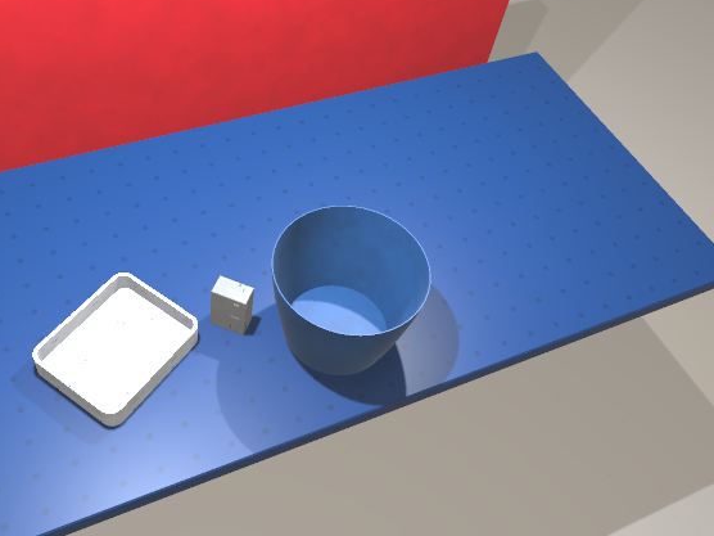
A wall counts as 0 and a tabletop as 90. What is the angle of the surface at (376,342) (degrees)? 8°.
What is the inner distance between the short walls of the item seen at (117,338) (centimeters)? 16.3 centimetres.
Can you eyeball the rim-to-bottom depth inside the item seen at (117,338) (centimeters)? 3.0 centimetres.
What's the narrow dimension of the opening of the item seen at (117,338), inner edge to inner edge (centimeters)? 13.3 centimetres.
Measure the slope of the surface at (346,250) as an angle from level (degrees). 78°.
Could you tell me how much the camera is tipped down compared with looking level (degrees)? 53°.
